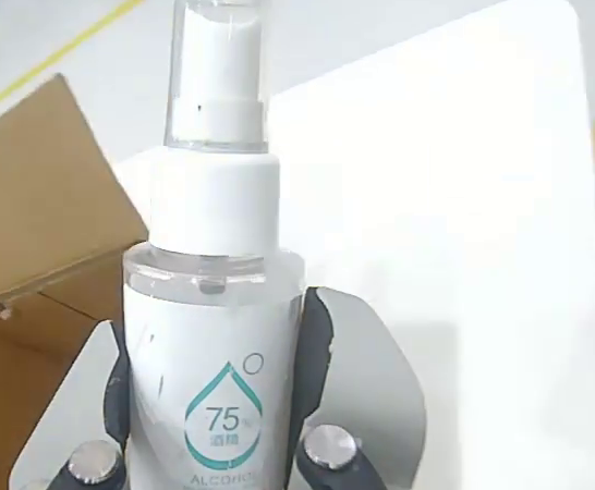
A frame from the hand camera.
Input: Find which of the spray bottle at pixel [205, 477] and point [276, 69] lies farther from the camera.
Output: Between the spray bottle at pixel [205, 477] and point [276, 69], the object deeper in the scene is point [276, 69].
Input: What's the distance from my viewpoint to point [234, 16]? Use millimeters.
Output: From the viewpoint of this photo, point [234, 16] is 102mm away.
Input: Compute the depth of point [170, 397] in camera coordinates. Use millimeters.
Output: The camera is separated from point [170, 397] by 102mm.
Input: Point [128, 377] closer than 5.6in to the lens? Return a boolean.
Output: True
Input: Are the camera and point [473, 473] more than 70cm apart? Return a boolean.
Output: False
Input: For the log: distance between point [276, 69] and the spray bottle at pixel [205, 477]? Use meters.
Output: The vector from point [276, 69] to the spray bottle at pixel [205, 477] has a length of 1.699m.
